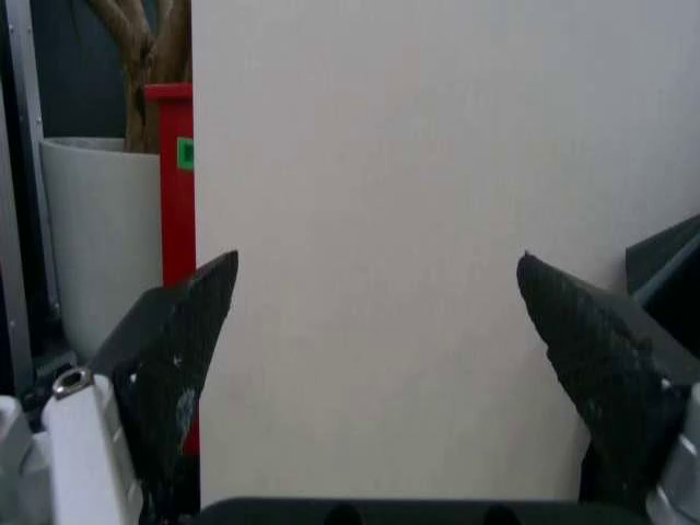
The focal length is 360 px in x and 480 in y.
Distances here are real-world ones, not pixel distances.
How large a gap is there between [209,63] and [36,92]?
704 millimetres

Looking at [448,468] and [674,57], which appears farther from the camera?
[448,468]

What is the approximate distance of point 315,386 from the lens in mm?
450

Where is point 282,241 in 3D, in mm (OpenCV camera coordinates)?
(-79, -23, 427)

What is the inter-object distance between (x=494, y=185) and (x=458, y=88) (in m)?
0.08

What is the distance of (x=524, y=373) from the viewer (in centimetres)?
39.0

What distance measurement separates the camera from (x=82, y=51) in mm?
886

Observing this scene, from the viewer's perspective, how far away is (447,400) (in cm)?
41.5

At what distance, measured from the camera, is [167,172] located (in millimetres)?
606

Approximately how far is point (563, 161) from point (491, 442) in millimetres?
243

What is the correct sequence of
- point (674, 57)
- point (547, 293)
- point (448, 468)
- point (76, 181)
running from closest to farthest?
point (547, 293)
point (674, 57)
point (448, 468)
point (76, 181)

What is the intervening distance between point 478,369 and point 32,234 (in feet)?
3.31

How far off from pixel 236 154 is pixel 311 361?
8.22 inches

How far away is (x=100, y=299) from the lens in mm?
699

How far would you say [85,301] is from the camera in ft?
2.31

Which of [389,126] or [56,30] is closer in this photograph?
[389,126]

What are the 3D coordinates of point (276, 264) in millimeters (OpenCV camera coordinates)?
(-89, -2, 434)

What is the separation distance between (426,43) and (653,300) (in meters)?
0.27

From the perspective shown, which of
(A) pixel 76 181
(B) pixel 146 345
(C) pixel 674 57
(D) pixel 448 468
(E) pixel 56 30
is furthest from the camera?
(E) pixel 56 30

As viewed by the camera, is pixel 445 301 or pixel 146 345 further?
pixel 445 301

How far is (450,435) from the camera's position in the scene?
42.1 cm

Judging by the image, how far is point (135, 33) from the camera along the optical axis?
761mm

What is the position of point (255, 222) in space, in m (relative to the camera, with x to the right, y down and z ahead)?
(-0.113, -0.040, 0.431)
